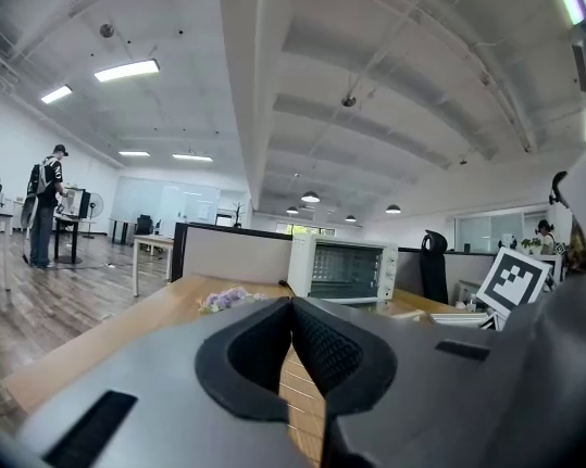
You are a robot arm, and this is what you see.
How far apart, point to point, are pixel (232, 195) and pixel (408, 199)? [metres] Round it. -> 6.2 metres
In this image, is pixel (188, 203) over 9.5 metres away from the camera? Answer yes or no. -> No
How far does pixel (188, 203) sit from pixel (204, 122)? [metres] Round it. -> 2.5 metres
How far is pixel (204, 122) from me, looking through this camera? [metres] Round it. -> 3.3 metres
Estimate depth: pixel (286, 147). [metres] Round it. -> 4.2 metres
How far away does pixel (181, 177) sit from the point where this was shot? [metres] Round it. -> 4.5 metres
